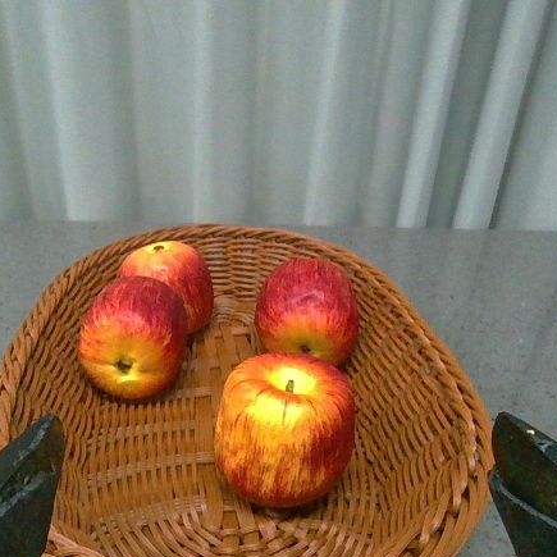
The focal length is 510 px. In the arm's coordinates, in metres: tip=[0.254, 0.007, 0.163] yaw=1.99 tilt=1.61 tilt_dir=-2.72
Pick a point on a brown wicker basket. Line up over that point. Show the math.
Brown wicker basket: pixel (151, 537)
Going straight down, the gripper lands: below the image
Error right in the image: about -0.040 m
Error up in the image: about 0.085 m
Image right, in the arm's axes = (cos(yaw), sin(yaw)) = (cos(1.99), sin(1.99)) = (-0.407, 0.913)
Image up, in the arm's axes = (-sin(yaw), cos(yaw)) = (-0.913, -0.407)
Move = error right * image right + error up * image up = -0.040 * (-0.407, 0.913) + 0.085 * (-0.913, -0.407) = (-0.061, -0.071) m
Target = tip + move = (0.254, 0.007) + (-0.061, -0.071) = (0.193, -0.064) m
Distance to move = sqrt((-0.061)^2 + (-0.071)^2) = 0.094 m
Lined up before moving (within 0.02 m)? 0.094 >= 0.02, so no
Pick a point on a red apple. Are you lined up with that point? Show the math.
Red apple: pixel (307, 306)
Going straight down, the gripper lands: below the image
Error right in the image: about 0.045 m
Error up in the image: about 0.203 m
Image right, in the arm's axes = (cos(yaw), sin(yaw)) = (cos(1.99), sin(1.99)) = (-0.407, 0.913)
Image up, in the arm's axes = (-sin(yaw), cos(yaw)) = (-0.913, -0.407)
Move = error right * image right + error up * image up = 0.045 * (-0.407, 0.913) + 0.203 * (-0.913, -0.407) = (-0.204, -0.042) m
Target = tip + move = (0.254, 0.007) + (-0.204, -0.042) = (0.050, -0.035) m
Distance to move = sqrt((-0.204)^2 + (-0.042)^2) = 0.208 m
Lined up (within 0.02 m)? 0.208 >= 0.02, so no
